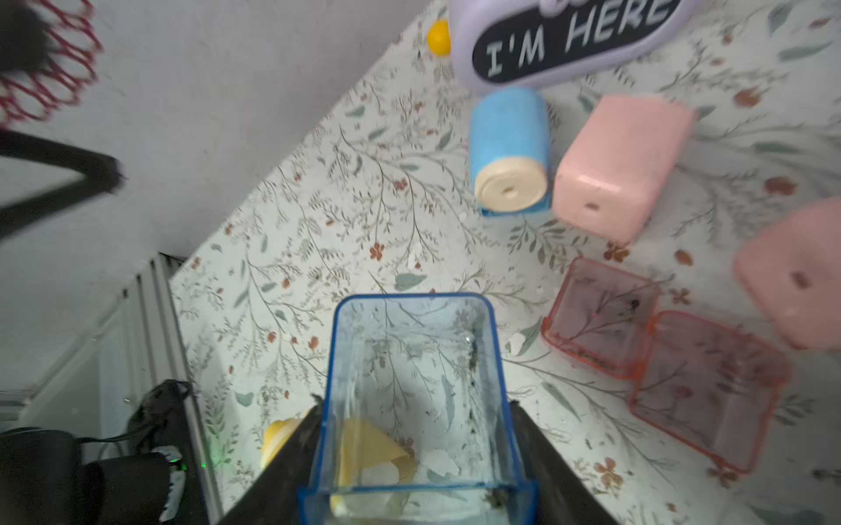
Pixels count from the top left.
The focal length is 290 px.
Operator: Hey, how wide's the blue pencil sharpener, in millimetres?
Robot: ~53 millimetres
